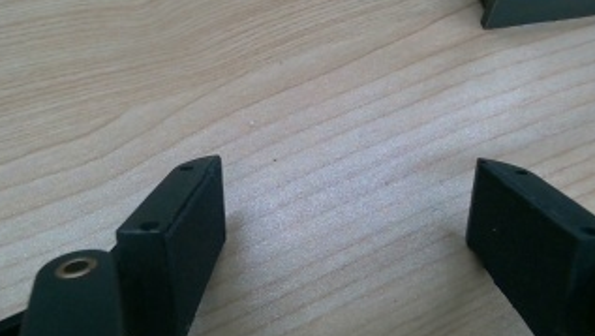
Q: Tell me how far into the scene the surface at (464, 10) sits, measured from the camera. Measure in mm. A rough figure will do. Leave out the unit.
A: 150
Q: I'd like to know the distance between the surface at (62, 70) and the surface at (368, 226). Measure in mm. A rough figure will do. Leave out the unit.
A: 114
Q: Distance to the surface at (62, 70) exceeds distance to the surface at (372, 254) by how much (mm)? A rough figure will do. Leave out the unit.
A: 30
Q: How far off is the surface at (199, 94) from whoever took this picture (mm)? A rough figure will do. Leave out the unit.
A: 134
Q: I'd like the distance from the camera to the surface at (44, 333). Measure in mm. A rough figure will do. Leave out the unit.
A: 53
